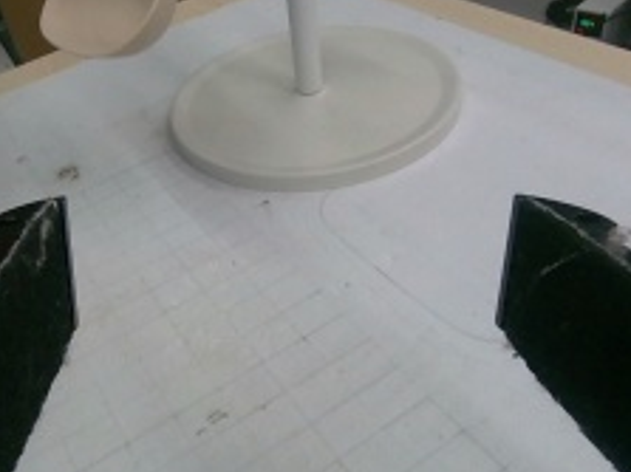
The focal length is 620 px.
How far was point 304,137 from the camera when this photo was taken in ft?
1.337

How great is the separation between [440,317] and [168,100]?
0.971 feet

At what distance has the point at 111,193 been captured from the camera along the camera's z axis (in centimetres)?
40.1

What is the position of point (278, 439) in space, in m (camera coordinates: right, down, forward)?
(-0.016, 0.085, 0.262)

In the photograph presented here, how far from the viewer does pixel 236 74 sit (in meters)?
0.480

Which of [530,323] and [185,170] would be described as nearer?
[530,323]

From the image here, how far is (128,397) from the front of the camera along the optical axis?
282 mm

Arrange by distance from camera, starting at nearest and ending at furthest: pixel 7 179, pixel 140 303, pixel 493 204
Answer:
pixel 140 303 → pixel 493 204 → pixel 7 179

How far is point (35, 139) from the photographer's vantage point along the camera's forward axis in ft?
1.529

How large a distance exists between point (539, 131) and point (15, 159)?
0.371m

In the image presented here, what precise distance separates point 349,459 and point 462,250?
130 mm

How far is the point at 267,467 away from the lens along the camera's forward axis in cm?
25.3

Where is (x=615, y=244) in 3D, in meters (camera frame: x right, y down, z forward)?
(0.038, 0.001, 0.085)

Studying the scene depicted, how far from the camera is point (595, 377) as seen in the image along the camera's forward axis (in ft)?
0.275

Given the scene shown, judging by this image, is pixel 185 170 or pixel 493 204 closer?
pixel 493 204

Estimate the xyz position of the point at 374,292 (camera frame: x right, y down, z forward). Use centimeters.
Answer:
(2.8, 2.8, 31.8)

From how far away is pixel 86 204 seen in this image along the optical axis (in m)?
0.393

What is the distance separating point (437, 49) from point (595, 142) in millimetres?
139

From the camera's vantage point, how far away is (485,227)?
34.5cm

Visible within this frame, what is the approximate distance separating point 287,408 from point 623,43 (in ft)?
5.474

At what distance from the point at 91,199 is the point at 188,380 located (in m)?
0.171

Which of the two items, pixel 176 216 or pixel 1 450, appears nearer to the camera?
pixel 1 450

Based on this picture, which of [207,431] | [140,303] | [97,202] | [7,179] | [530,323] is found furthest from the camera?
[7,179]
